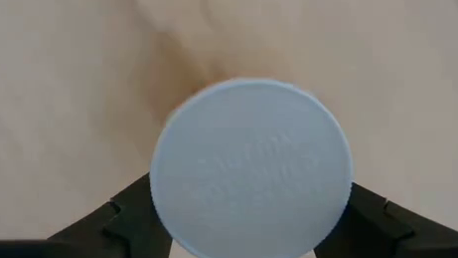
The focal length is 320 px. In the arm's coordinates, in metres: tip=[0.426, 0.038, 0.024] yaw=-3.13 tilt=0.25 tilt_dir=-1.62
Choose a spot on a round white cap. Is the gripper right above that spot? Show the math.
Round white cap: at (250, 172)
Going straight down, the gripper lands at: (242, 171)
Gap right in the image: about -0.002 m
Gap up in the image: about 0.010 m
Image right, in the arm's axes = (cos(yaw), sin(yaw)) = (cos(-3.13), sin(-3.13)) = (-1.000, -0.012)
Image up, in the arm's axes = (-sin(yaw), cos(yaw)) = (0.012, -1.000)
Move = gap right * image right + gap up * image up = -0.002 * (-1.000, -0.012) + 0.010 * (0.012, -1.000) = (0.002, -0.010) m
New position = tip + move = (0.426, 0.038) + (0.002, -0.010) = (0.428, 0.028) m
Length of the move = sqrt(0.002^2 + (-0.010)^2) = 0.010 m
Lined up (within 0.02 m)? 0.010 < 0.02, so yes
